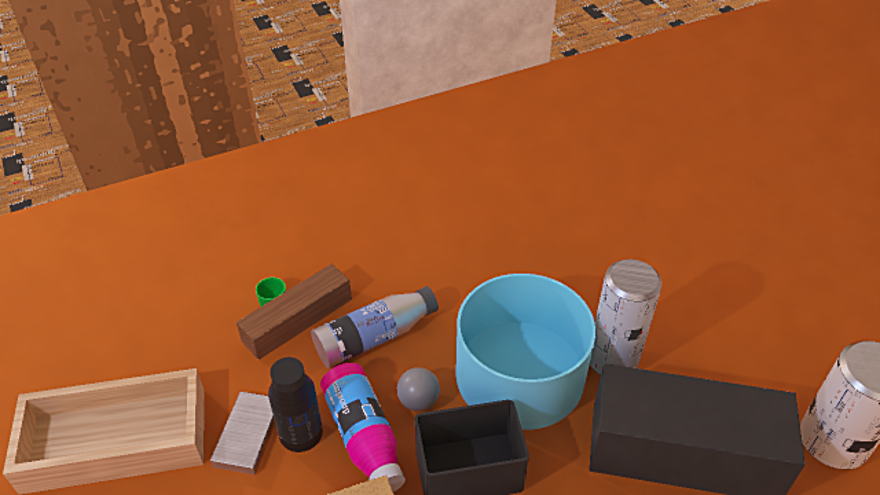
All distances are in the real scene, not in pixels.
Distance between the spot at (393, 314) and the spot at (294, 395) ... 0.16 metres
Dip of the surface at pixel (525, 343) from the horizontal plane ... 0°
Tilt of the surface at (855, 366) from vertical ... 89°
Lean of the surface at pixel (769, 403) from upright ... 90°
